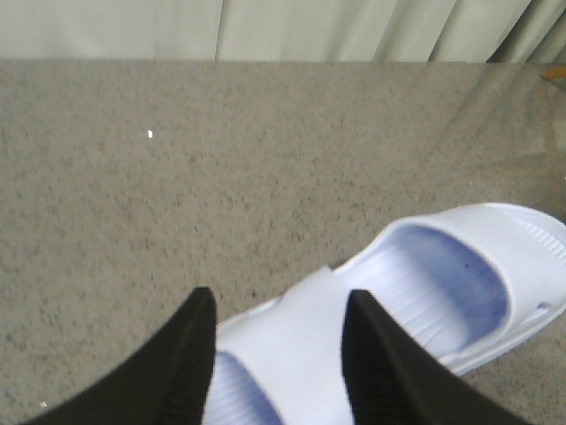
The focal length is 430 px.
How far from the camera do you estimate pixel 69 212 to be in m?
0.310

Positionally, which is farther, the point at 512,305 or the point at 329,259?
the point at 329,259

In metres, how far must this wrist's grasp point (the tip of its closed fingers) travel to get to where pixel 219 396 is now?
0.119

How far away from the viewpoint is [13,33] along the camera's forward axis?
15.56 inches

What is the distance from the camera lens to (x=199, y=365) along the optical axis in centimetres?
8.9

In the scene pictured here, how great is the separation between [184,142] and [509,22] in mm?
659

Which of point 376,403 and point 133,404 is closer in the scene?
point 133,404

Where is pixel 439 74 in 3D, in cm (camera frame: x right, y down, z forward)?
(25.0, -19.3, 70.6)

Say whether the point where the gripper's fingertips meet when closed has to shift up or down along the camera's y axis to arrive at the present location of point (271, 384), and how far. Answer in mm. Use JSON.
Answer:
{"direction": "down", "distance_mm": 59}

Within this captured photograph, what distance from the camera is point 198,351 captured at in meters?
0.087

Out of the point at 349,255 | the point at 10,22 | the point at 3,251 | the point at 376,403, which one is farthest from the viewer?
the point at 10,22

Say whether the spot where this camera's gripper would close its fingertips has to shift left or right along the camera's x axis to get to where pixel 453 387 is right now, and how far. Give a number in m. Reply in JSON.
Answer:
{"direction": "right", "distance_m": 0.028}

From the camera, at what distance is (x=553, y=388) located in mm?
332

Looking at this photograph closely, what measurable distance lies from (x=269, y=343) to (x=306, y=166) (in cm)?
23.3

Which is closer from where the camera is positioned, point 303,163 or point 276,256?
point 276,256

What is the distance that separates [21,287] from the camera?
0.262m

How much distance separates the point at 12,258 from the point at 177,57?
29.7 cm

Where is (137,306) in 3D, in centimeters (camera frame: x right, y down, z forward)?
(-9.2, 7.0, 27.6)

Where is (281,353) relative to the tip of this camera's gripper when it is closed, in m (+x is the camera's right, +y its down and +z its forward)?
(-0.001, 0.048, 0.107)

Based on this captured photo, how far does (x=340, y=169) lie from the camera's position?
0.447 m

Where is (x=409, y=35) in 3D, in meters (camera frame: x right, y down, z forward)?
(0.191, -0.240, 0.664)

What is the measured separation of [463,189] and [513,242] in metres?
0.210

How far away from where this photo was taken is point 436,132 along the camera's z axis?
0.568 m

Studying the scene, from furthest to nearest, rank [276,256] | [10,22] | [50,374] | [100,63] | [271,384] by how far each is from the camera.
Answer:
[100,63] > [10,22] > [276,256] > [50,374] > [271,384]

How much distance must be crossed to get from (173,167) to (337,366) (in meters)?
0.223

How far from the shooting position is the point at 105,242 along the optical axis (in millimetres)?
302

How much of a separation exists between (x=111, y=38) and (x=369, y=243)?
32.3cm
